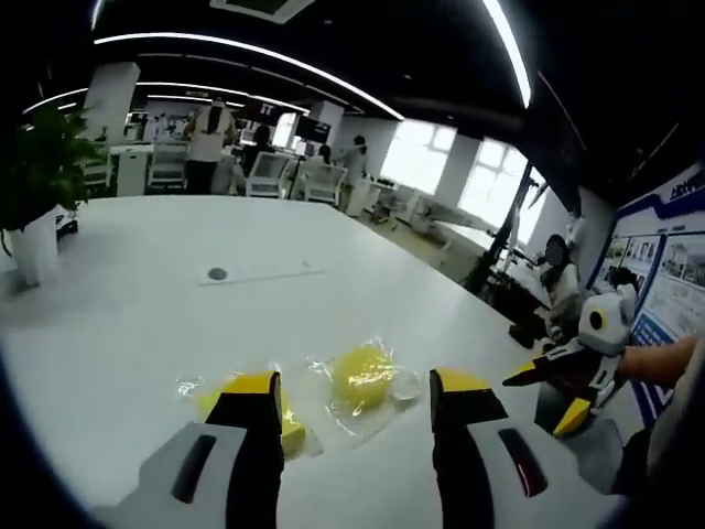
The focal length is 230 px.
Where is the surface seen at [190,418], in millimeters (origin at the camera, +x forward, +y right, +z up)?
(158, -177, -162)

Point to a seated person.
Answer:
(556, 287)

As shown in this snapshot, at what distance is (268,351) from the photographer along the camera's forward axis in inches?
11.59

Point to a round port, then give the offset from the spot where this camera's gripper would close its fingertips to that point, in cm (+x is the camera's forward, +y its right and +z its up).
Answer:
(216, 273), offset (27.3, -27.1, 3.3)

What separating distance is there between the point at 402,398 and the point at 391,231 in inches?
163.19

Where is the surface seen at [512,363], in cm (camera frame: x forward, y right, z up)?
(42.9, 37.2, -23.4)

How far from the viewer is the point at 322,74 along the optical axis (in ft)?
10.754

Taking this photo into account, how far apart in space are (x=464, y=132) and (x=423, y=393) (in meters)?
5.548

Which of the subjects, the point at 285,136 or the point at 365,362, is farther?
the point at 285,136

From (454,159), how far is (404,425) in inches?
212.21

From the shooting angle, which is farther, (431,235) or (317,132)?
(431,235)

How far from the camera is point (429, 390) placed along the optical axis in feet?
1.027

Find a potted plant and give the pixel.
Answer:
(39, 176)

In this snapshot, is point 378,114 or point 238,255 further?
point 378,114

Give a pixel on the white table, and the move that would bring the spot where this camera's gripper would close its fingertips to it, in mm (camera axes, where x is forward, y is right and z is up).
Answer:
[165, 308], offset (146, -297, -17)

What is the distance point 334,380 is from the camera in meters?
0.288

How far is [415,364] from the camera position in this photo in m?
0.362

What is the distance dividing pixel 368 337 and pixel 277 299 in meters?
0.177

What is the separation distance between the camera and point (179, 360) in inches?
8.37

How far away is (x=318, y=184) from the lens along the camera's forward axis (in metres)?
3.044

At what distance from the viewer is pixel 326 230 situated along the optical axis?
32.65 inches
